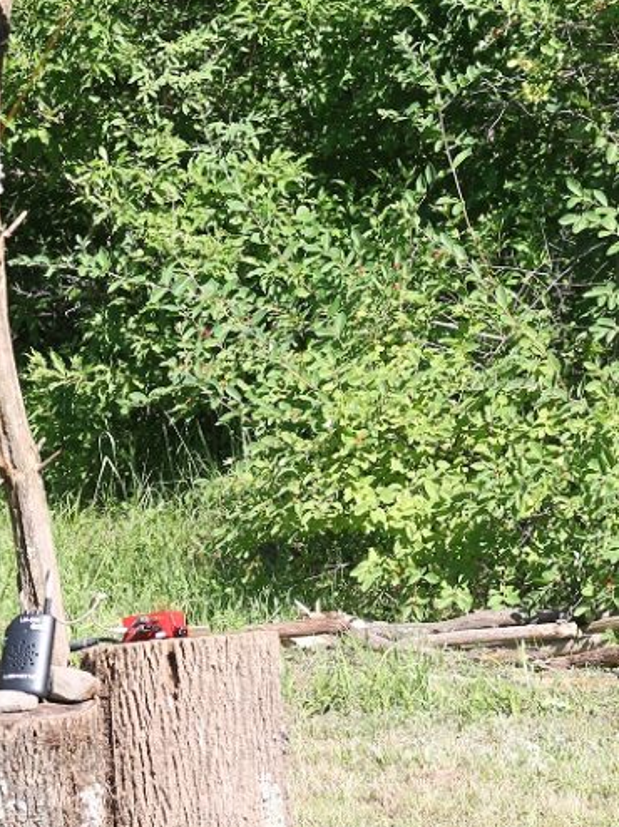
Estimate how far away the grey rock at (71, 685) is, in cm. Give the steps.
Opposite edges: (50, 685), (100, 685)
Actual size ≈ 10.9 cm
Apparent size = 100 - 50 = 50 px
Focal length ≈ 3870 px
Depth = focal length × actual size / apparent size = 3870 × 10.9 / 50 = 843.7 cm
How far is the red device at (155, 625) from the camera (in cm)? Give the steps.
Opposite edges: (121, 629), (188, 622)
Actual size ≈ 14.8 cm
Apparent size = √((188 - 121)² + (629 - 622)²) = 67 px
Depth = focal length × actual size / apparent size = 3870 × 14.8 / 67 = 854.9 cm
